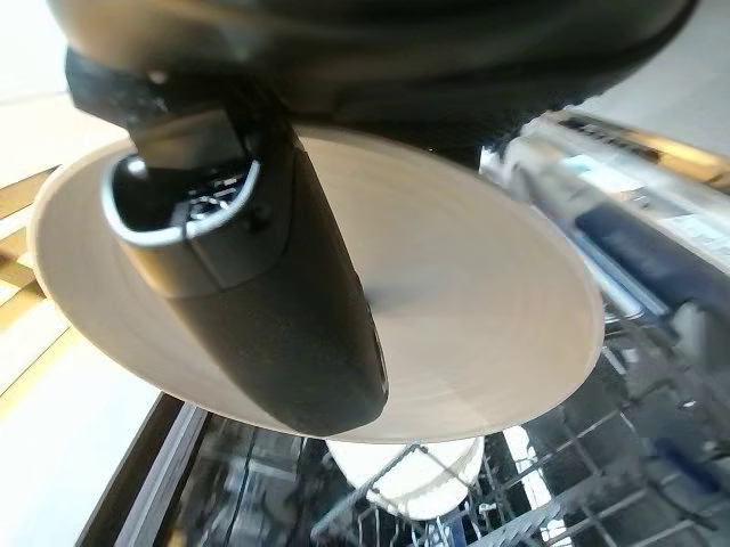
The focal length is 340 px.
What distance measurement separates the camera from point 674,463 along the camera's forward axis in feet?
0.66

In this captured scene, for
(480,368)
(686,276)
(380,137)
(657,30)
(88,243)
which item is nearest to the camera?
(657,30)

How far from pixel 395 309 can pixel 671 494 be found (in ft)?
0.68

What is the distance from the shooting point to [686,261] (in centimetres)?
22.2

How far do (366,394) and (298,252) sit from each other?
4.7cm

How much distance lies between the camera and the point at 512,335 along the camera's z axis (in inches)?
5.25

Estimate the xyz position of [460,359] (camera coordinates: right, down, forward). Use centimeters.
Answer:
(4.4, 3.4, 15.9)

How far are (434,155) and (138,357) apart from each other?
0.17 m

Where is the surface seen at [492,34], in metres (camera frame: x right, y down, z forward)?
(0.016, -0.032, 0.045)

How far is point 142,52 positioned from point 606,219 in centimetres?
33.5

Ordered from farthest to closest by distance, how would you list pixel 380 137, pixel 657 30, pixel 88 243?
1. pixel 88 243
2. pixel 380 137
3. pixel 657 30

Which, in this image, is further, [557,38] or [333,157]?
[333,157]

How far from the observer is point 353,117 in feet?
0.20

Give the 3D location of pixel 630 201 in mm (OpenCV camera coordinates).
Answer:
(210, -66, 275)

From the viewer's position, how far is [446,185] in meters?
0.08

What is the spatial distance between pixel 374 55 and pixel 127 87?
0.03 m

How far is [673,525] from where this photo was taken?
0.630 feet

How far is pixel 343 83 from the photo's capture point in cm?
5.3

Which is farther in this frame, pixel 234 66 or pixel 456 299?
pixel 456 299

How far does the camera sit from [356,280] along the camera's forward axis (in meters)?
0.08

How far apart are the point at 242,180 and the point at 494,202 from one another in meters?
0.06

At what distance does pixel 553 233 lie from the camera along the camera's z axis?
84 millimetres

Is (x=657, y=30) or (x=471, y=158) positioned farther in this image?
(x=471, y=158)
